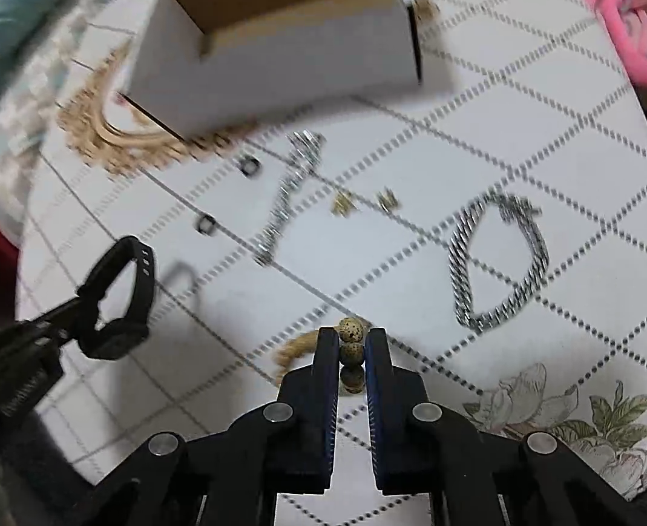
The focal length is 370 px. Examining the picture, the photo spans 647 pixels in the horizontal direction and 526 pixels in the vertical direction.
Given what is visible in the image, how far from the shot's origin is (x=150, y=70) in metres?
0.22

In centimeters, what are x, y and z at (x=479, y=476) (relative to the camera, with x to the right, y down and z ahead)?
(2.7, 3.8, 5.4)

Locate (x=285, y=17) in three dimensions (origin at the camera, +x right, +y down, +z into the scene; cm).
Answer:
(-3.5, -19.9, 25.6)

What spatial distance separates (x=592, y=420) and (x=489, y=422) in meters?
0.06

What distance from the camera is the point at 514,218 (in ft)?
0.60

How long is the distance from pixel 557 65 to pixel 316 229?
19.7 centimetres

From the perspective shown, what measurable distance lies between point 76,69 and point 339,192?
16.23 inches

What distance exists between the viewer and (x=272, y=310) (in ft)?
0.71

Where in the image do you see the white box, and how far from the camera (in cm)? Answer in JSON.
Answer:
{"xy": [281, 32], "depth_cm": 16.5}

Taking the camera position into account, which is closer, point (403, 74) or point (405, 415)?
point (405, 415)

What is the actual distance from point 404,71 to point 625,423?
0.25m

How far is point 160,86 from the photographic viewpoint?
197mm

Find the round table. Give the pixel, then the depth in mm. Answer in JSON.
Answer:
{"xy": [564, 74], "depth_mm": 185}

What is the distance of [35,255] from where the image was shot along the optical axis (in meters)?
0.30

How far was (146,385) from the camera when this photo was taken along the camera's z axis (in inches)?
9.29

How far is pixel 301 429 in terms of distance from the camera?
0.247 feet

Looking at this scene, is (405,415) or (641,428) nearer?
(405,415)

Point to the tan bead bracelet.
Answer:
(350, 347)

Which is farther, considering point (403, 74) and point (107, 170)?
point (107, 170)

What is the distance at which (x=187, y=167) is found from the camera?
256 millimetres
